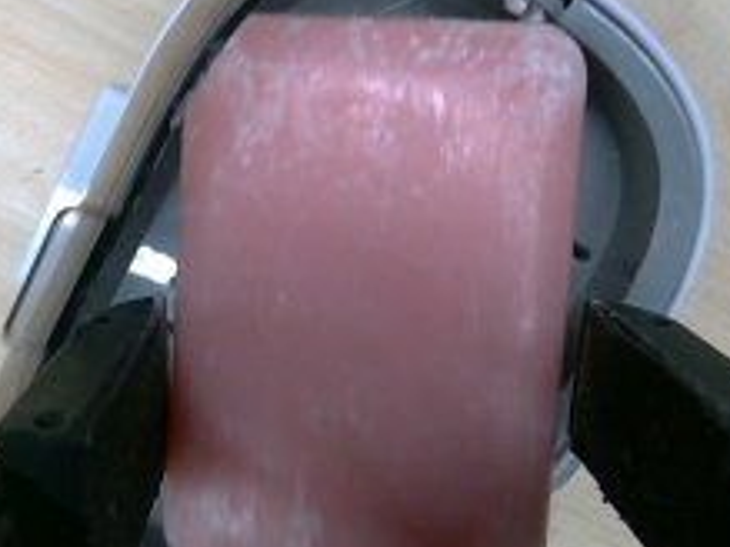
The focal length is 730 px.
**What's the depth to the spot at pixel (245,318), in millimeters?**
83 millimeters

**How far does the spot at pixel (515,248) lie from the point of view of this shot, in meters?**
0.082 meters

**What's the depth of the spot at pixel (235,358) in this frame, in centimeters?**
8.4 centimeters

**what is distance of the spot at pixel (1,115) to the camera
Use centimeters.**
14.6 centimeters

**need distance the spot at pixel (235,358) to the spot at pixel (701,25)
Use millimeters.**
120 millimeters

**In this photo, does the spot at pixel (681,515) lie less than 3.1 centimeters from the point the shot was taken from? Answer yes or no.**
no

